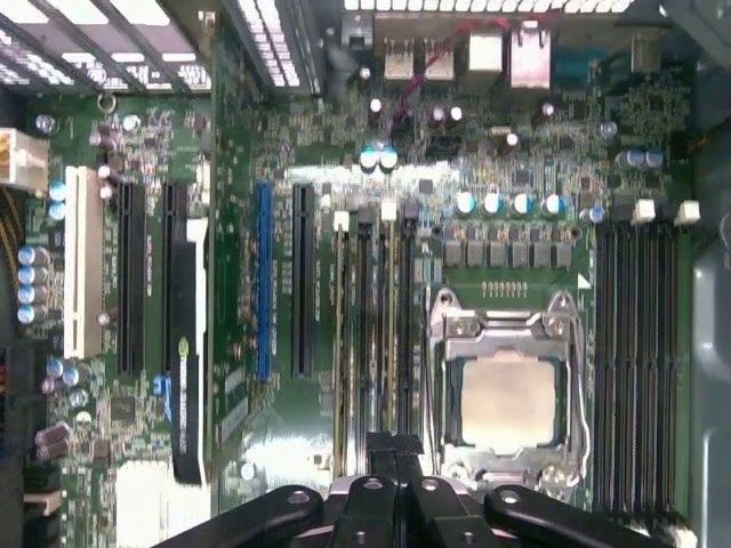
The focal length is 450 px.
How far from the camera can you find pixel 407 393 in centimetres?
21.4

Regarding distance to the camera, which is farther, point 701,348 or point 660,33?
point 701,348

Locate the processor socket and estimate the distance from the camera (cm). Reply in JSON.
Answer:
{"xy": [508, 400], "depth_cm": 20.8}

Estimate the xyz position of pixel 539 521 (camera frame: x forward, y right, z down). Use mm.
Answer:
(99, 39, 53)

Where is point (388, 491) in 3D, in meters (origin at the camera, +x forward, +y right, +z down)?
(0.113, 0.006, 0.053)

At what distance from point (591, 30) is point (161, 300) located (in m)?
0.23

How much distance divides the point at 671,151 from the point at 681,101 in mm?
25

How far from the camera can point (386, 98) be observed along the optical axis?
214mm

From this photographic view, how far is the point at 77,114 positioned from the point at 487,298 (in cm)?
21.6

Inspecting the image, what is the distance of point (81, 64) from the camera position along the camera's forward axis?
0.19 m

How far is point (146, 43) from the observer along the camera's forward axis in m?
0.17

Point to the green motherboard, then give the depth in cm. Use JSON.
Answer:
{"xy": [548, 160], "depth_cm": 21.6}

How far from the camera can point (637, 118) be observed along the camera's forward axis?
21.6 centimetres

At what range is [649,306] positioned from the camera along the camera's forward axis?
21.2 centimetres

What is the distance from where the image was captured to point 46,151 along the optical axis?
0.21 metres

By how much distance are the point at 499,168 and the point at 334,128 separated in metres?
0.08

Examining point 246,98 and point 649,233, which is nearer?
point 246,98

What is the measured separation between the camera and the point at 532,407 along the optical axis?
208 millimetres
